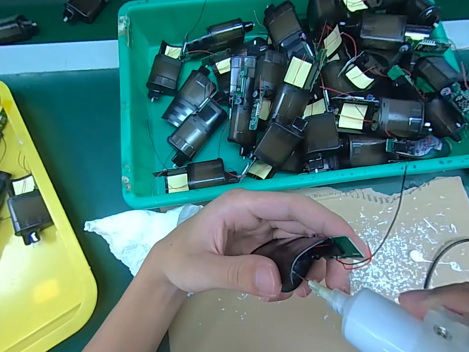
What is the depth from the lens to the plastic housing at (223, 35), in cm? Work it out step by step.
Edges: (184, 47), (253, 27)
Physical span parallel to the image plane ≈ 9.4 cm
Apparent span = √((253 - 184)² + (47 - 27)²) = 72 px
Focal length ≈ 240 px
Depth = focal length · physical span / apparent span = 240 · 9.4 / 72 = 31.3 cm
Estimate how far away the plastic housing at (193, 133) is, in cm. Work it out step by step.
Edges: (222, 108), (171, 160)
Physical span parallel to the image plane ≈ 9.0 cm
Apparent span = √((222 - 171)² + (160 - 108)²) = 73 px
Depth = focal length · physical span / apparent span = 240 · 9.0 / 73 = 29.6 cm
